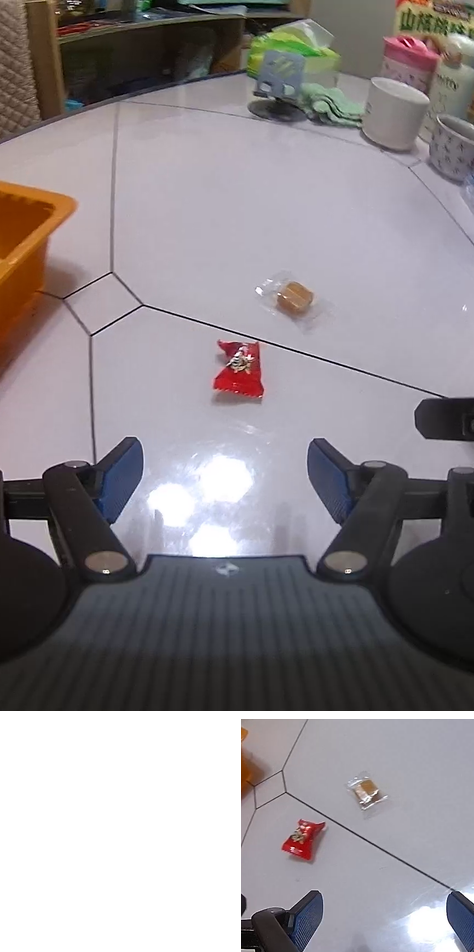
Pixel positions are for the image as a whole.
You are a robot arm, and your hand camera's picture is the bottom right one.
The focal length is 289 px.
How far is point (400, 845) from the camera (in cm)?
25.0
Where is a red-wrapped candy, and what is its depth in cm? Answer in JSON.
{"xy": [302, 839], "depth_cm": 26.0}
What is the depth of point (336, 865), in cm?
25.7
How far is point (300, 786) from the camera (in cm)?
32.8
